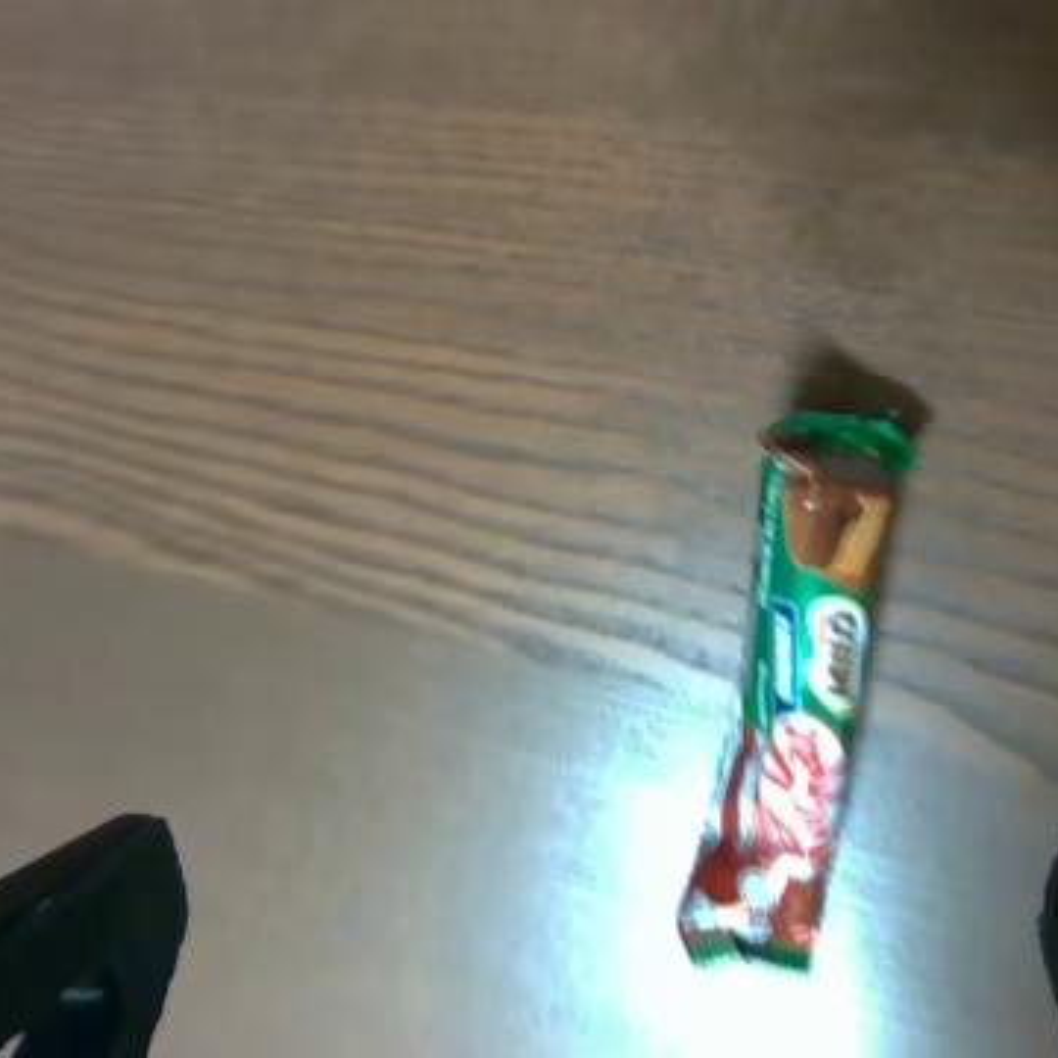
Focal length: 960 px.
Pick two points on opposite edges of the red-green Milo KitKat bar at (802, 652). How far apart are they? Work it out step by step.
True span ≈ 13.4 cm
Edges: (750, 957), (844, 415)
Apparent span = sqrt((844 - 750)^2 + (957 - 415)^2) = 550 px
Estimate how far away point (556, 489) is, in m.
0.256
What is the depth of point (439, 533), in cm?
26.8
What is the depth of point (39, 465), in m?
0.308
